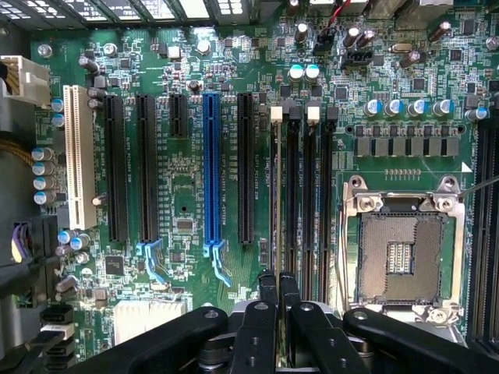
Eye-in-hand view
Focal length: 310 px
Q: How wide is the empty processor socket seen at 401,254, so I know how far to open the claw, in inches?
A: 1.9 inches, roughly.
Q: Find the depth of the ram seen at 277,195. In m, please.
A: It's about 0.185 meters away.
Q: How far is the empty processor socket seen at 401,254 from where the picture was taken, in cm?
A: It's roughly 18.9 centimeters from the lens.
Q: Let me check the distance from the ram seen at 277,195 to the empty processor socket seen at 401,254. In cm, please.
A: 8.6 centimeters or so.
